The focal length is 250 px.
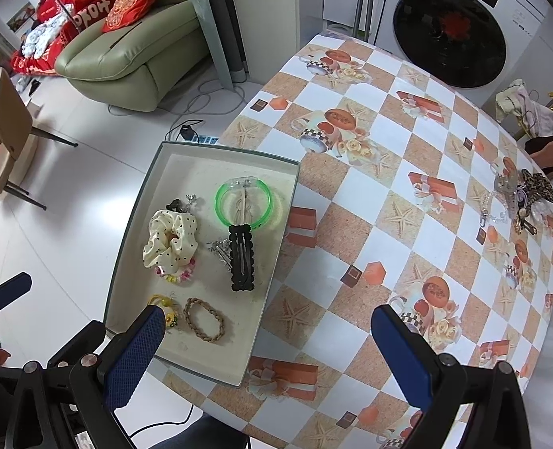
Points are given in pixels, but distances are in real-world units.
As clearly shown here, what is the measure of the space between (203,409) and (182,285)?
0.599 ft

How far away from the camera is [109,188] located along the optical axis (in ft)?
3.303

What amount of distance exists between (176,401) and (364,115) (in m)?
1.127

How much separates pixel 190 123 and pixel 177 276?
98.8cm

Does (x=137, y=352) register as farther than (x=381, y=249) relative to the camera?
No

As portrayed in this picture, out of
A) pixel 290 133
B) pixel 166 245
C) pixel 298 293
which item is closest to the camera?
pixel 166 245

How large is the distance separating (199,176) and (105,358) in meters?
0.313

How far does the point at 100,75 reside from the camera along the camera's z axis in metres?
0.688

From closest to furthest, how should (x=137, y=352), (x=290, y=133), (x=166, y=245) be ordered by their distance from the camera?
1. (x=137, y=352)
2. (x=166, y=245)
3. (x=290, y=133)

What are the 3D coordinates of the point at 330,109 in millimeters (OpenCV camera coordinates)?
(91, -193, 372)

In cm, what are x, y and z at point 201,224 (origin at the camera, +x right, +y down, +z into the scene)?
(-10.3, -0.1, 32.5)

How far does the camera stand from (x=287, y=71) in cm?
39.9

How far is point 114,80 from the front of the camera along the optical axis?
74.4 cm

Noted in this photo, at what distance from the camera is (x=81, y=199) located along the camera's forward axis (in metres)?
1.007

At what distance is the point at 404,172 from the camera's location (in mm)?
337

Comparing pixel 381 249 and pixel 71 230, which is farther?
pixel 71 230

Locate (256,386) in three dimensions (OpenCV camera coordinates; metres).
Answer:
(-0.024, 0.212, 0.270)

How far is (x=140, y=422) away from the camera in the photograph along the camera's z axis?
0.711 m

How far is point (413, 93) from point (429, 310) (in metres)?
0.390

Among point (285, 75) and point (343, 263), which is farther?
point (285, 75)

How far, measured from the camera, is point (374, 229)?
0.317 metres

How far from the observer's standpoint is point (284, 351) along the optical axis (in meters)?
0.283

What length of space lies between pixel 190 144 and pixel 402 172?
0.319 meters
